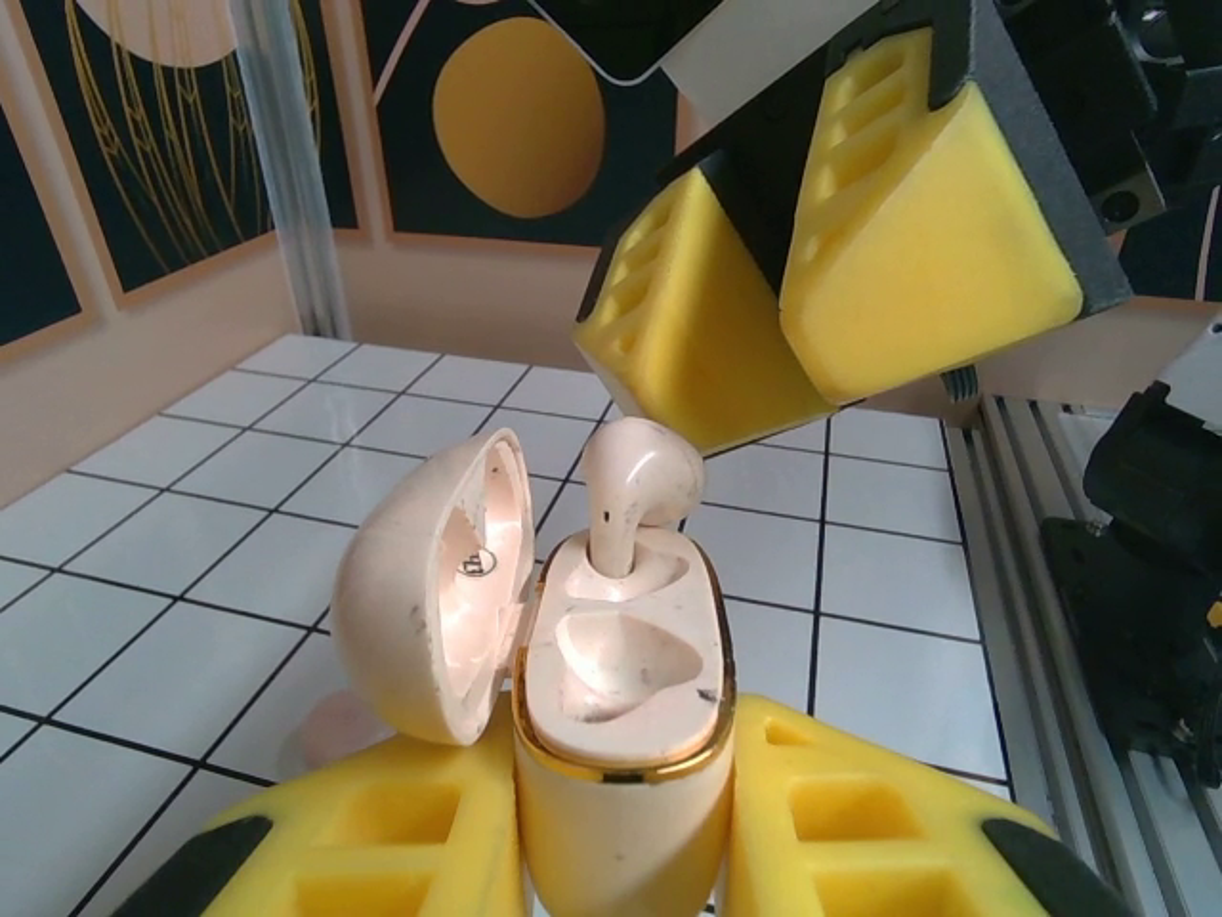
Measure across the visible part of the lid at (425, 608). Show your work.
Physical size ≈ 3.4 cm
Edge pixels: (395, 731), (468, 441)
Size in the image = √((468 - 395)² + (731 - 441)²) = 299 px
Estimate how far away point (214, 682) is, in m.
0.43
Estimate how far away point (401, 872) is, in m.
0.06
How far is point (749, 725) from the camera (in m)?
0.08
